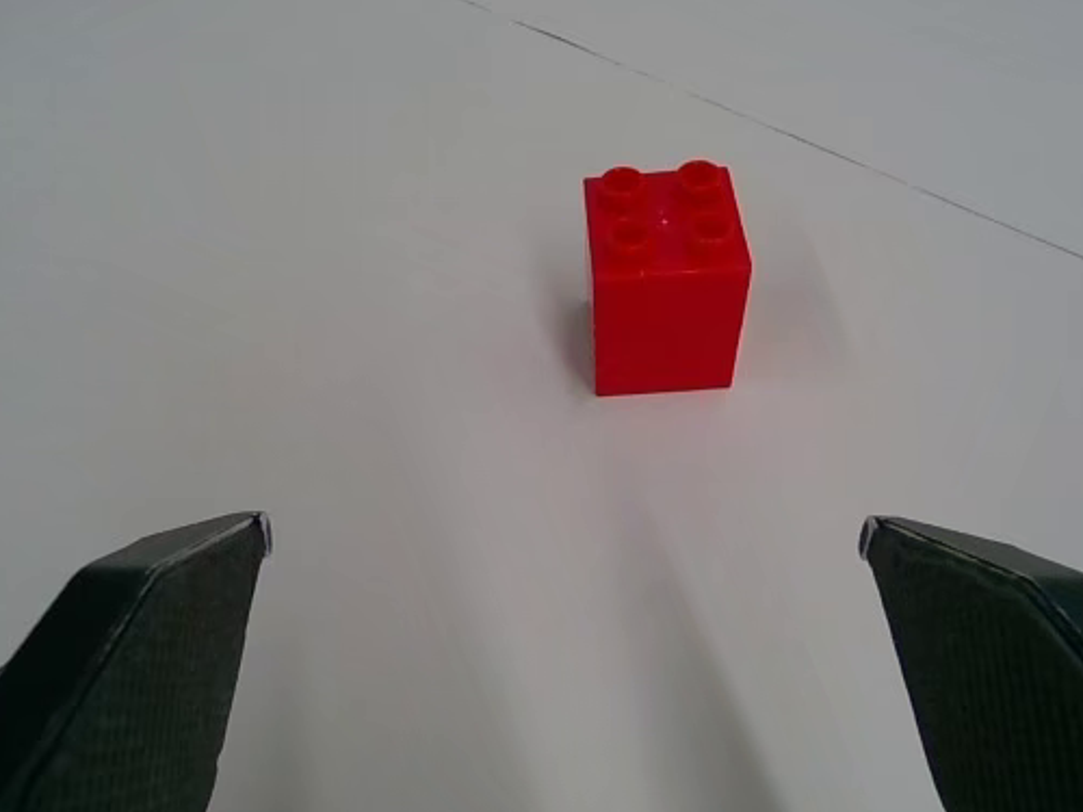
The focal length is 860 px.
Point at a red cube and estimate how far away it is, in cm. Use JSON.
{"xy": [668, 247], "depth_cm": 16.4}
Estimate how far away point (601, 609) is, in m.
0.160
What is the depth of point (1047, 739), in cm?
6.7
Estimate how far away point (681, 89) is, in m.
0.256
